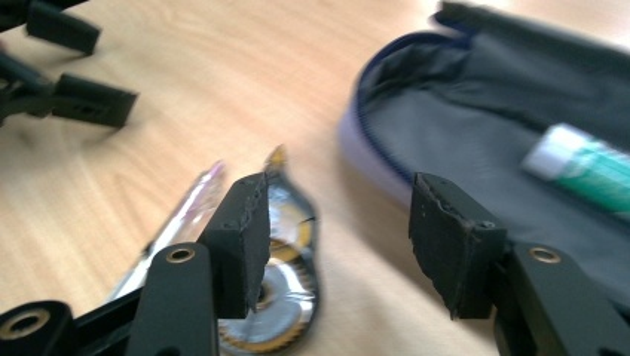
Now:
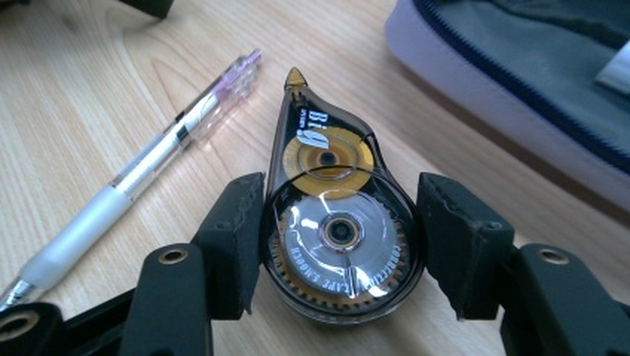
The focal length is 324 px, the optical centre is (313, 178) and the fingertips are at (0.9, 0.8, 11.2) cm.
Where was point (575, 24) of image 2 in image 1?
[502, 111]
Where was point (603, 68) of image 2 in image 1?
[527, 156]
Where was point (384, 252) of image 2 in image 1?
out of view
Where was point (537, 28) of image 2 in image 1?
[470, 117]
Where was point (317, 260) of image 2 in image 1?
out of view
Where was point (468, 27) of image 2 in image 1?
[406, 125]
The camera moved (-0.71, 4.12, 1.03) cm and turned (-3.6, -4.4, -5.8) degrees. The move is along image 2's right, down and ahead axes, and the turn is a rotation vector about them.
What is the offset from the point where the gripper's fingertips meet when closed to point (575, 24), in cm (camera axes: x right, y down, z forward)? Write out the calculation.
Same point in image 1: (502, 111)
Lens distortion: small
Without the rotation = (502, 111) rotated by (3.6, 4.4, 5.8) degrees = (547, 108)
Parallax in y = 108 − 24 = 84 px
Pixels from centre = 108 − 178 = -70 px
Depth = (focal length × move down − pixels from centre × move ahead) ÷ parallax = (324 × 4.12 − (-70) × 1.03) ÷ 84 = (1334.88 − (-72.1)) ÷ 84 = 1406.98 ÷ 84 = 16.7 cm
Right of the camera ≈ 13.7 cm
Down from the camera ≈ -8.1 cm
From the fingertips = (right, down, depth) − fingertips = (13.7, -8.1, 16.7) − (0.9, 0.8, 11.2) = (12.8, -8.9, 5.5) cm
Between the fingers? no
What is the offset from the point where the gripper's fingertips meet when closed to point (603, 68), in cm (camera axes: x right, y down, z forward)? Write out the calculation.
Same point in image 1: (527, 156)
Lens distortion: small
Without the rotation = (527, 156) rotated by (3.6, 4.4, 5.8) degrees = (568, 158)
Parallax in y = 158 − 68 = 90 px
Pixels from centre = 158 − 178 = -20 px
Depth = (focal length × move down − pixels from centre × move ahead) ÷ parallax = (324 × 4.12 − (-20) × 1.03) ÷ 90 = (1334.88 − (-20.6)) ÷ 90 = 1355.48 ÷ 90 = 15.1 cm
Right of the camera ≈ 13.7 cm
Down from the camera ≈ -5.1 cm
From the fingertips = (right, down, depth) − fingertips = (13.7, -5.1, 15.1) − (0.9, 0.8, 11.2) = (12.8, -5.9, 3.9) cm
Between the fingers? no
